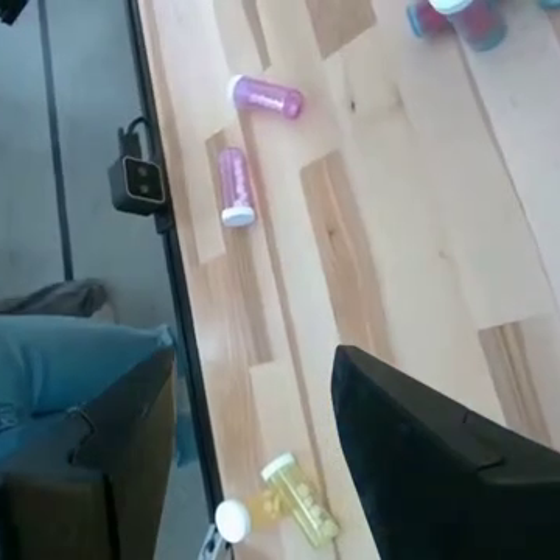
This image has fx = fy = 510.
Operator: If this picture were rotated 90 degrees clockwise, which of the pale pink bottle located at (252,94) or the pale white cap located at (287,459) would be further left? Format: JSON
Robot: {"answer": "the pale white cap"}
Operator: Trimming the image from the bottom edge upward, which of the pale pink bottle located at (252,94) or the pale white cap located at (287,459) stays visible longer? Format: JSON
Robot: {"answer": "the pale pink bottle"}
